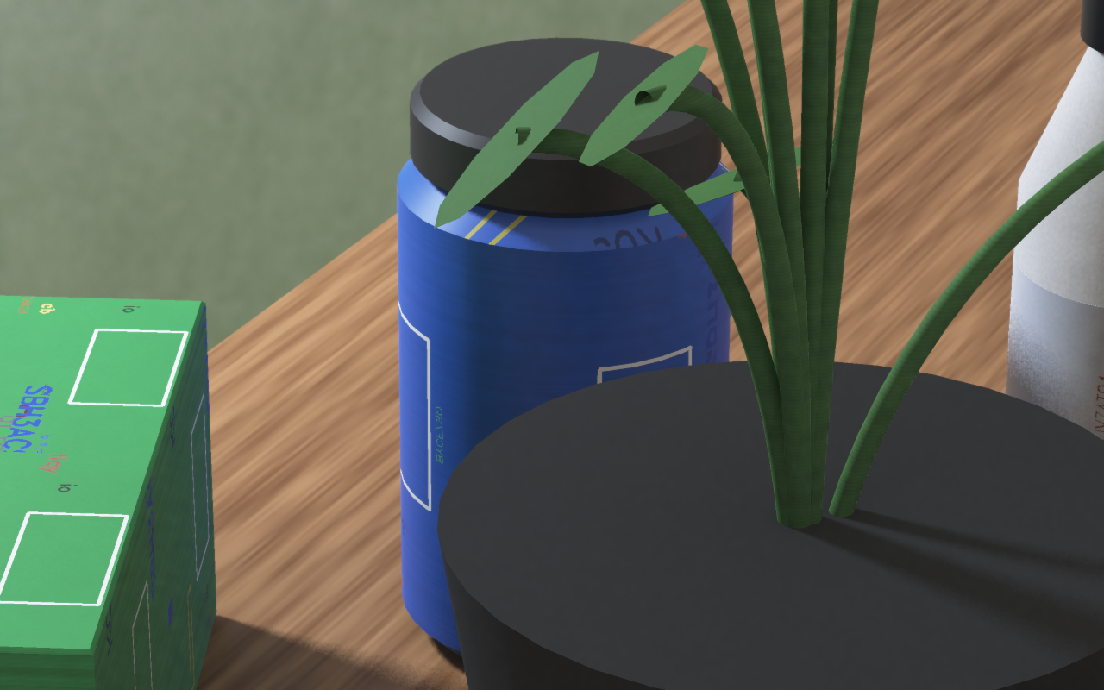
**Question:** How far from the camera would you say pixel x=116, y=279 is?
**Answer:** about 133.7 centimeters

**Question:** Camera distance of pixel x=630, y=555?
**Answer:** about 62.4 centimeters

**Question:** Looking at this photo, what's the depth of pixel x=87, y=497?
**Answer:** about 71.4 centimeters

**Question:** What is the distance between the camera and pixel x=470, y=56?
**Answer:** about 79.0 centimeters

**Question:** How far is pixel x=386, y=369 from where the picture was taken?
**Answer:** about 93.2 centimeters

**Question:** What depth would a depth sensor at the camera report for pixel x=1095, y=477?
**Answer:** about 64.9 centimeters

